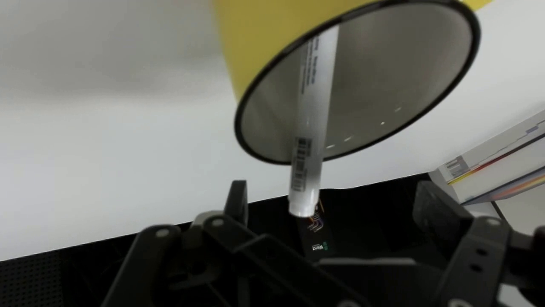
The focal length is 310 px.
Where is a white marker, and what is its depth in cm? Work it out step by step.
Position in the image: (318, 51)
Endpoints: (296, 118), (327, 122)
Apparent size = √((327 − 296)² + (122 − 118)²) = 31 px
Physical size ≈ 1.4 cm
Depth = focal length × physical size / apparent size = 310 × 1.4 / 31 = 14.0 cm
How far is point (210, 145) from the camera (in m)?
0.284
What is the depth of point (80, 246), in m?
0.486
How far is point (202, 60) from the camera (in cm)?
19.4
